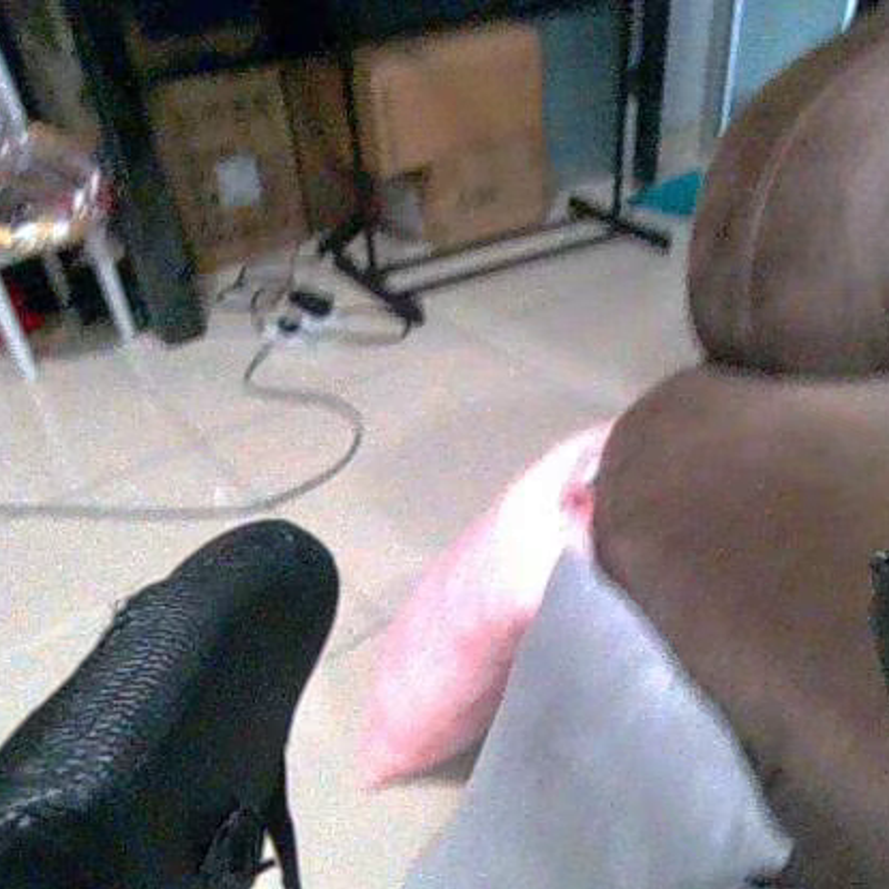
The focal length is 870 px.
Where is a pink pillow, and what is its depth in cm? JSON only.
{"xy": [474, 609], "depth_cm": 80.8}
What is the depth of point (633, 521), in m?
0.683
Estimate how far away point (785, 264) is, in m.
0.767
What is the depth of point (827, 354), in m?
0.810
